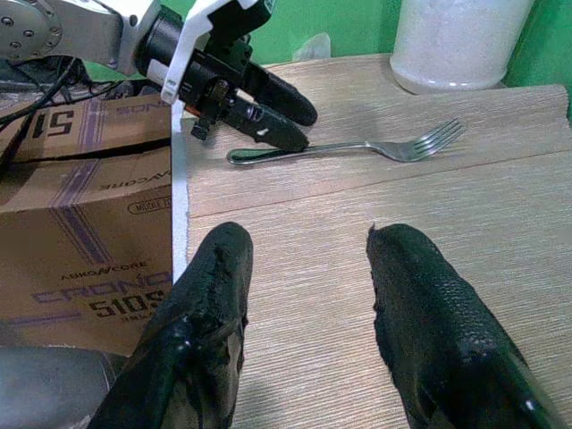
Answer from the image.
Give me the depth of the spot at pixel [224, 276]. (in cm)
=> Its depth is about 7.4 cm.
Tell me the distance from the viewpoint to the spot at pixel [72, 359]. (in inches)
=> 13.5 in, roughly.
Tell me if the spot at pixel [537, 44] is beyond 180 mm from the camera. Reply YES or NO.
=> YES
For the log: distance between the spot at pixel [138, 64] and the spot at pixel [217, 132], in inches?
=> Around 3.4 in.
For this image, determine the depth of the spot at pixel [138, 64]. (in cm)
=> Its depth is about 26.1 cm.
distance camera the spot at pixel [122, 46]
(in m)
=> I'd say 0.252 m.
